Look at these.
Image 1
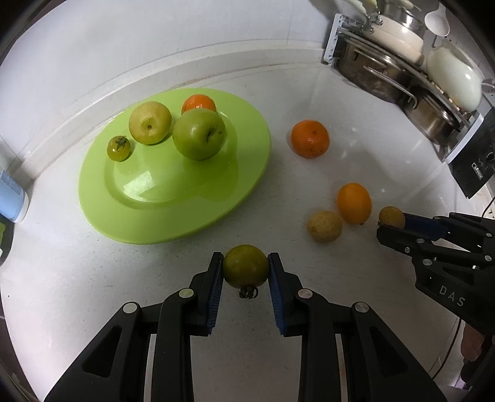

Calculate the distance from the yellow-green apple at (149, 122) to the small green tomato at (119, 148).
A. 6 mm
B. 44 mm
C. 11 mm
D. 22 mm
B. 44 mm
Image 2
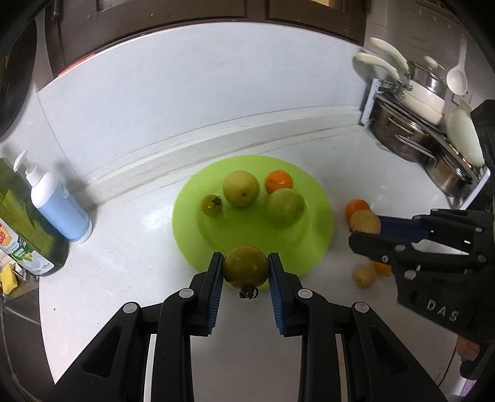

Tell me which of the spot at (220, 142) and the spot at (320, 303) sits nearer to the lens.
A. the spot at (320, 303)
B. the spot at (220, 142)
A. the spot at (320, 303)
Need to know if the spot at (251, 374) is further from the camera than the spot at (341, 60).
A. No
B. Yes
A. No
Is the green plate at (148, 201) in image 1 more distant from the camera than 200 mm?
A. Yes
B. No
B. No
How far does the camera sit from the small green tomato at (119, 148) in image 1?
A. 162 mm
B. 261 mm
A. 162 mm
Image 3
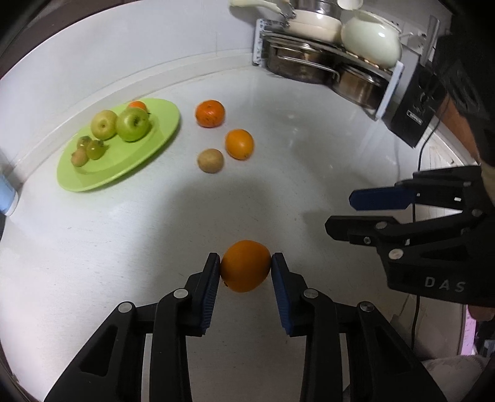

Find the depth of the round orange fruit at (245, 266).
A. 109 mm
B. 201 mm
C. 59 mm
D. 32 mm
A. 109 mm
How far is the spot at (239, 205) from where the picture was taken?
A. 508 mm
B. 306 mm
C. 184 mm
C. 184 mm
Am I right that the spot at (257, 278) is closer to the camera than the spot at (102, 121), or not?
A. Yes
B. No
A. Yes
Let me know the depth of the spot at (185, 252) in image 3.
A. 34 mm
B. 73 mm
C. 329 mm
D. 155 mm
D. 155 mm
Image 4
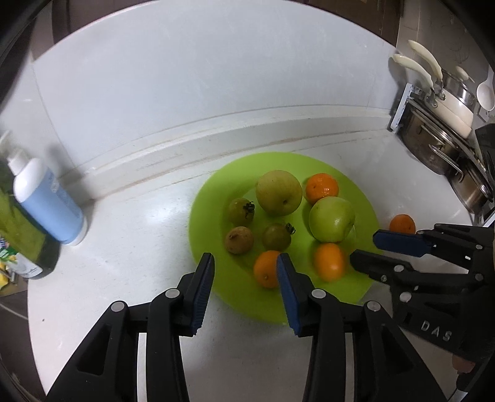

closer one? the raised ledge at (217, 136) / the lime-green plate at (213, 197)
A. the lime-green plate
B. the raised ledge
A. the lime-green plate
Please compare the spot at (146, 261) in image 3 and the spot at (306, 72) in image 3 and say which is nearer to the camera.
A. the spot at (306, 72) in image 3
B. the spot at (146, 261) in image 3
B. the spot at (146, 261) in image 3
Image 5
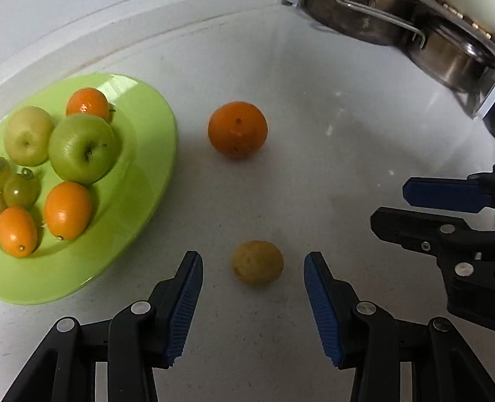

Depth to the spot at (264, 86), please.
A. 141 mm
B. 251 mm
B. 251 mm
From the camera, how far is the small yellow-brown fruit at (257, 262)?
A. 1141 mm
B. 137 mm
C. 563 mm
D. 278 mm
B. 137 mm
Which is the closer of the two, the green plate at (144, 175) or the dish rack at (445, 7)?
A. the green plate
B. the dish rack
A. the green plate
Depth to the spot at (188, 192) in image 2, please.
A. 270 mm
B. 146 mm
A. 270 mm
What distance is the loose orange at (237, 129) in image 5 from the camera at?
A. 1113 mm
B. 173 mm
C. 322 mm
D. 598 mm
B. 173 mm
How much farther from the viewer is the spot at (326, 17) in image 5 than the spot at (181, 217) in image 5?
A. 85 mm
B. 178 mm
B. 178 mm
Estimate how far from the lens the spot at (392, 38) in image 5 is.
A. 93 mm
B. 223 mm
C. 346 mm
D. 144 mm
C. 346 mm
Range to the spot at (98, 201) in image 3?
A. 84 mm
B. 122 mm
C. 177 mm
C. 177 mm
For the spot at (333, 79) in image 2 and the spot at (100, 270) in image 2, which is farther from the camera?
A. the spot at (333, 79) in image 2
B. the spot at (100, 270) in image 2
A. the spot at (333, 79) in image 2
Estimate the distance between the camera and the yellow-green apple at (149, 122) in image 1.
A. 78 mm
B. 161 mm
B. 161 mm
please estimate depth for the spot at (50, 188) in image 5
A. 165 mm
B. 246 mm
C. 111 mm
A. 165 mm
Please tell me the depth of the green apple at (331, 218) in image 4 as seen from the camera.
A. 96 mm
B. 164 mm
B. 164 mm
